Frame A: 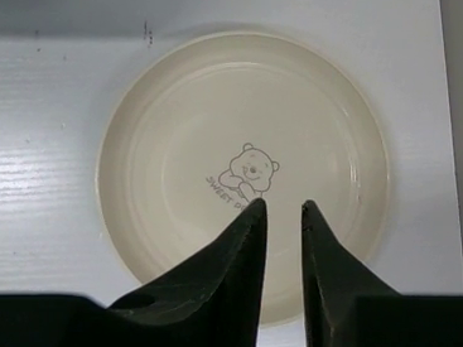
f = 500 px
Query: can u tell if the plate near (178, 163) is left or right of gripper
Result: left
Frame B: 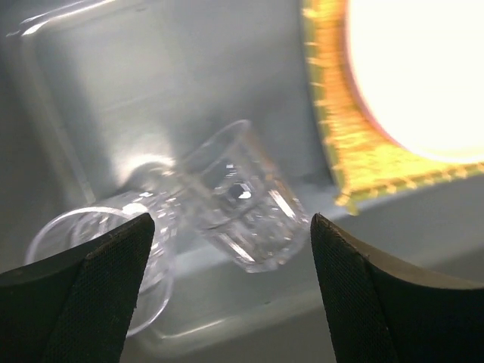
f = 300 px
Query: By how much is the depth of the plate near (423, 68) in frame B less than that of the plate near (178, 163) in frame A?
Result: 110 mm
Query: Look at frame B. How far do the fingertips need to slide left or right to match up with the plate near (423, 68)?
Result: right 150 mm
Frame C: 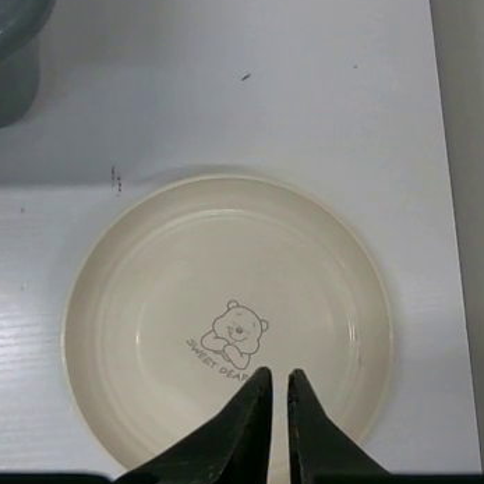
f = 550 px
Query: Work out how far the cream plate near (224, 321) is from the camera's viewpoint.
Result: 350 mm
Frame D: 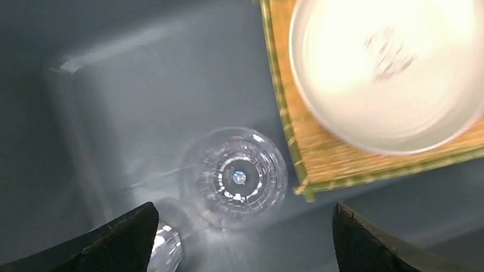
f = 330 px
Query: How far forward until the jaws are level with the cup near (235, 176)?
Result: 133 mm
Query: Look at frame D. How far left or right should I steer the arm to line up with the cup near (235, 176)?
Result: left 17 mm
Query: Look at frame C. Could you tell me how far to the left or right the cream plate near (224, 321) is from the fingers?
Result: left 44 mm
